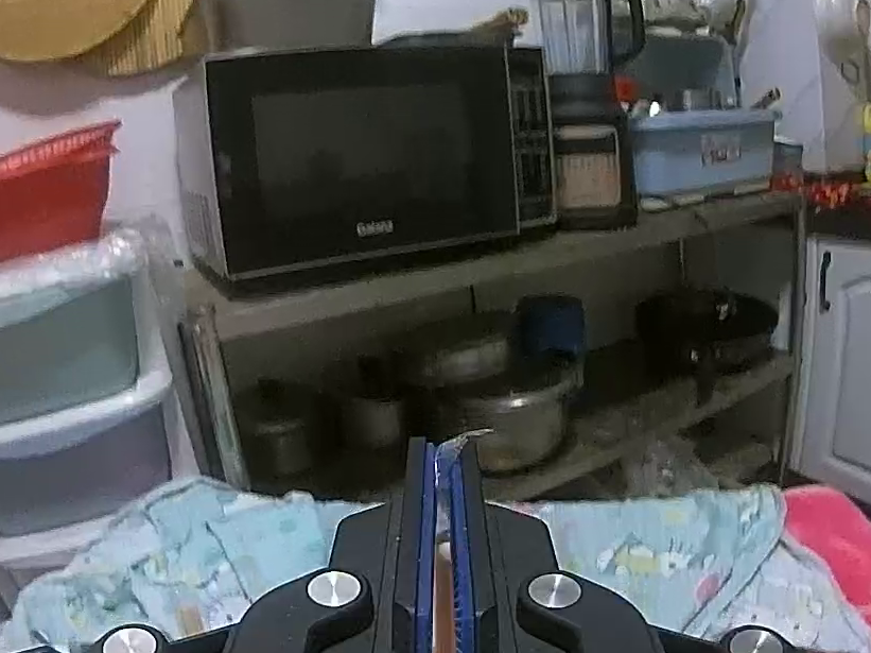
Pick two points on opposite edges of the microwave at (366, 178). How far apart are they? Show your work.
Real span ≈ 26.2 cm
Endpoints: (357, 48), (372, 264)
Apparent span = sqrt((372 - 357)^2 + (264 - 48)^2) = 217 px
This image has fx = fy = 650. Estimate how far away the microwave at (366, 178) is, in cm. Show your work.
Depth = focal length * real span / apparent span = 650 * 26.2 / 217 = 78.5 cm
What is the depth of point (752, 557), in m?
0.50
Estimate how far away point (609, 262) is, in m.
1.45
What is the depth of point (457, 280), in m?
0.84
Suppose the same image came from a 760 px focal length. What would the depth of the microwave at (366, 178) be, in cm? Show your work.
Depth = focal length * real span / apparent span = 760 * 26.2 / 217 = 91.8 cm
